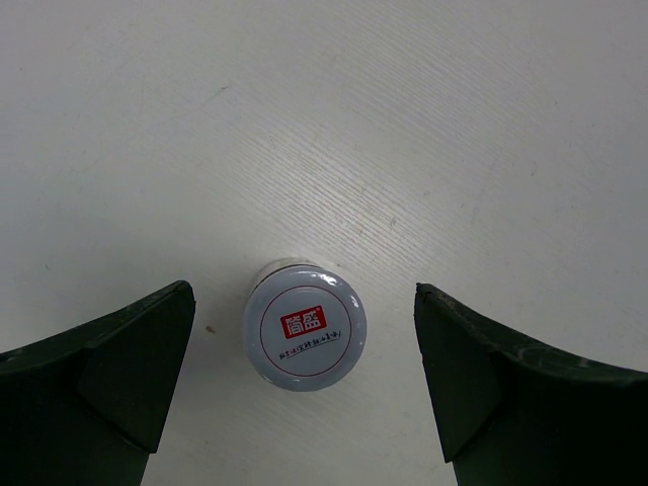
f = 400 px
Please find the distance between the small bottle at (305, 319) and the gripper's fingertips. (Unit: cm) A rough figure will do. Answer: roughly 5 centimeters
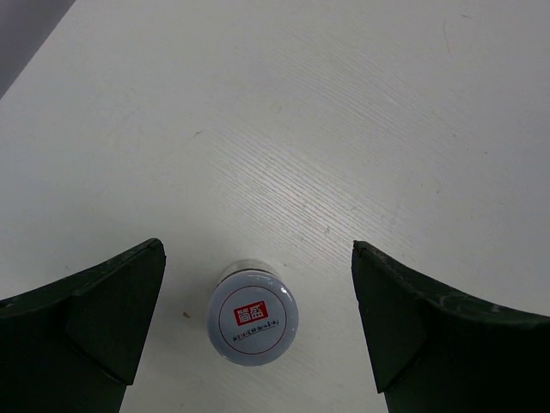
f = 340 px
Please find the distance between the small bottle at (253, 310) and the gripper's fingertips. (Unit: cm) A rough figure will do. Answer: roughly 8 centimeters
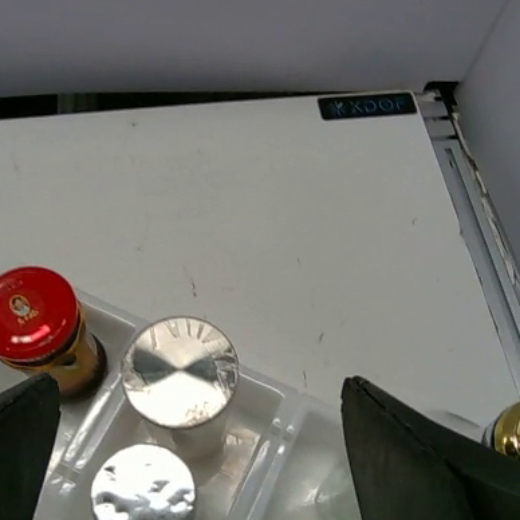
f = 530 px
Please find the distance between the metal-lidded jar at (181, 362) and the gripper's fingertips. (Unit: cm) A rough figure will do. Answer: roughly 16 centimeters
